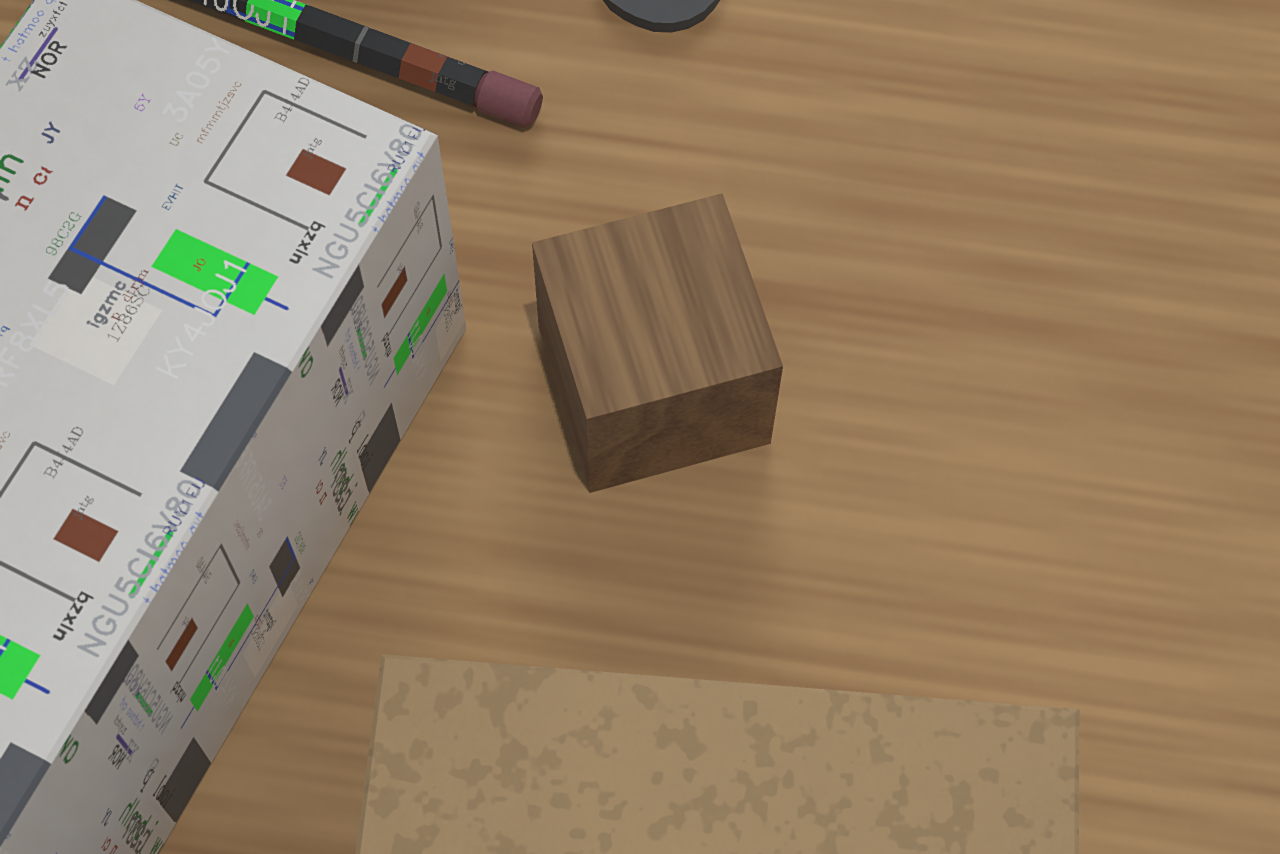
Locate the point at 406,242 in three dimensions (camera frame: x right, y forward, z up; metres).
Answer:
(-0.036, 0.351, 0.029)

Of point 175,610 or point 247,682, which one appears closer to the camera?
point 175,610

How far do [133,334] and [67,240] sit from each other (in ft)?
0.062

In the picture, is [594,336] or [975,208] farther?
[975,208]

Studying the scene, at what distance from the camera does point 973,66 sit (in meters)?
0.428

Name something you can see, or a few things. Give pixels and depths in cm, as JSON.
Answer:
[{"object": "cube", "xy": [657, 342], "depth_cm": 36.9}]

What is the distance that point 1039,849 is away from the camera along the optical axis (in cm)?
33.6

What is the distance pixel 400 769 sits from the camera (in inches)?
13.36

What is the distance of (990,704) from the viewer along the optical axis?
344 millimetres

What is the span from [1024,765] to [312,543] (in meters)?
0.121

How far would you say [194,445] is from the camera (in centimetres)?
32.1

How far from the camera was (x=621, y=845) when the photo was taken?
33.5cm

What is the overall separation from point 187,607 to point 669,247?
102 millimetres

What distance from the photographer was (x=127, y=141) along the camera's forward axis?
34.0cm

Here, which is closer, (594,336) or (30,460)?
(30,460)

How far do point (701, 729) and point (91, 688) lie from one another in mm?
91

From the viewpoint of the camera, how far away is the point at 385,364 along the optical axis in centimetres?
36.8

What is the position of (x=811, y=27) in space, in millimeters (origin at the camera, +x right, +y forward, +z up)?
(33, 431, 76)
